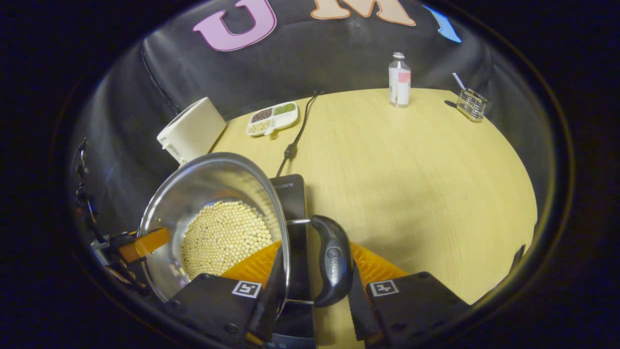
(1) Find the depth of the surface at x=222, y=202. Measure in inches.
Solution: about 8.7 inches
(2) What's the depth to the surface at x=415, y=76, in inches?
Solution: about 16.3 inches
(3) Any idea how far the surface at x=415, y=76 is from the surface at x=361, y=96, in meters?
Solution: about 0.282 meters
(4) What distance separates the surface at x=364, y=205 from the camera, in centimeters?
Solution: about 23.7 centimeters
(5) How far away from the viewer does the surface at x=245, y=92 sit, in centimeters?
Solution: about 48.8 centimeters
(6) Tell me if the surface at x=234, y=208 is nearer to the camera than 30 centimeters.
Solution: yep
